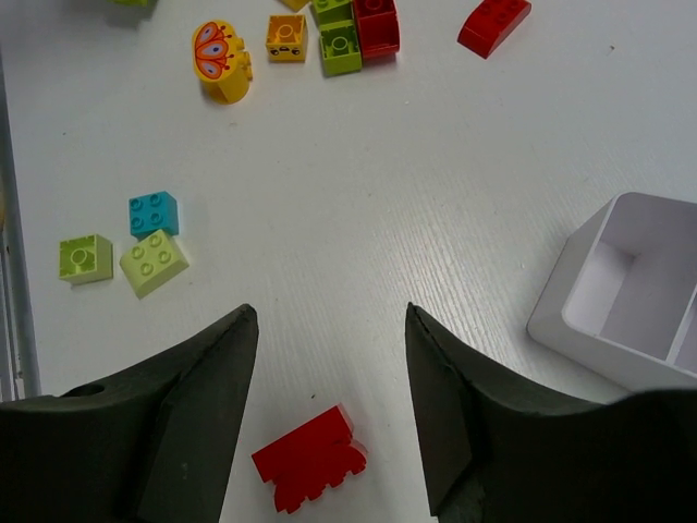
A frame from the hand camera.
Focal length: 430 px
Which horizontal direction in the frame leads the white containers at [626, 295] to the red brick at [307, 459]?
Left
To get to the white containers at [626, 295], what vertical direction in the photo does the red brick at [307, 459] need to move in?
Up
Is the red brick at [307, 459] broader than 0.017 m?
Yes
